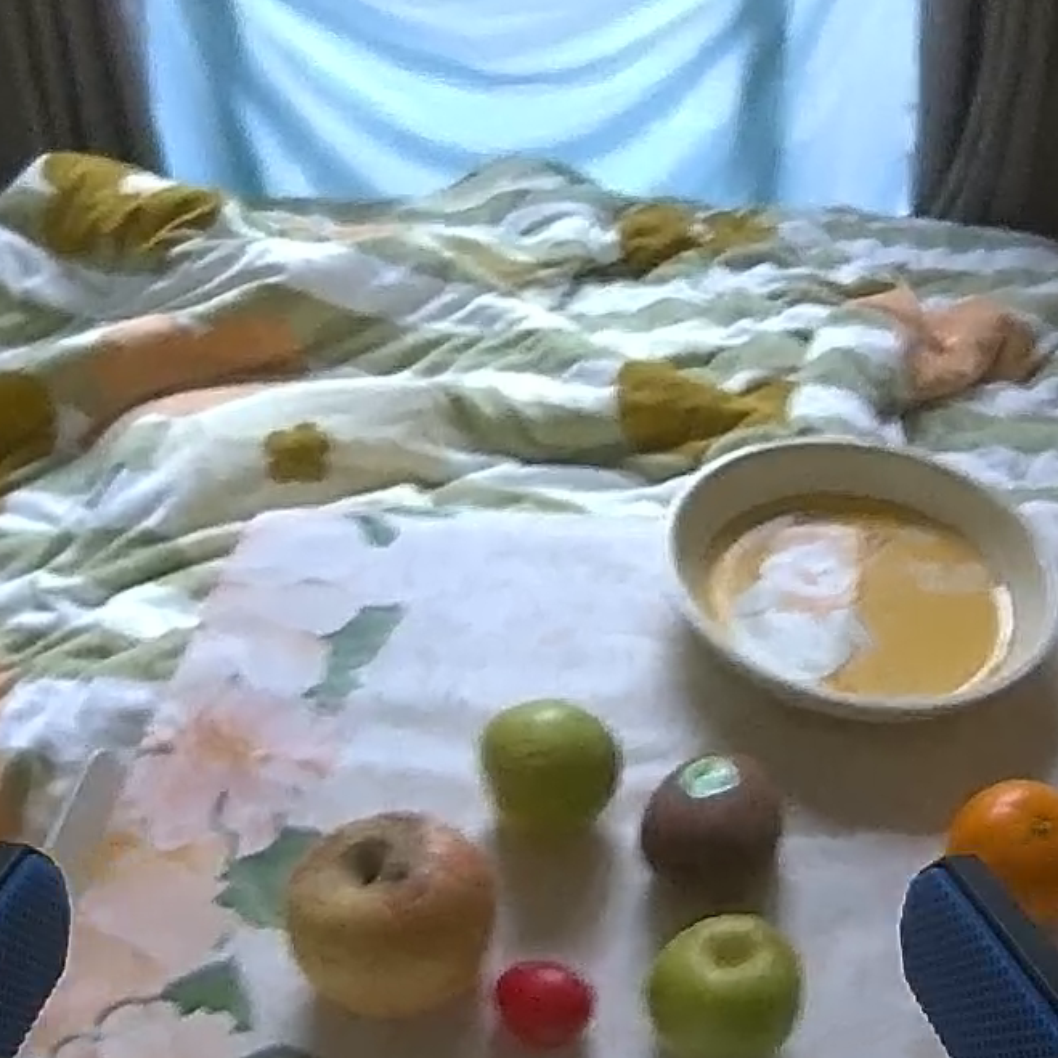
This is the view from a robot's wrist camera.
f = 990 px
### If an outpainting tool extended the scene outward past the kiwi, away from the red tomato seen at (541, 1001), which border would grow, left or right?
Right.

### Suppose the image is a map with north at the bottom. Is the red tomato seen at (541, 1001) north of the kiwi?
Yes.

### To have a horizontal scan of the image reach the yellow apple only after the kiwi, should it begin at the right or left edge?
Right.

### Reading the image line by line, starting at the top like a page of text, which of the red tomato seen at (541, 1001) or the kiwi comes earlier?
The kiwi.

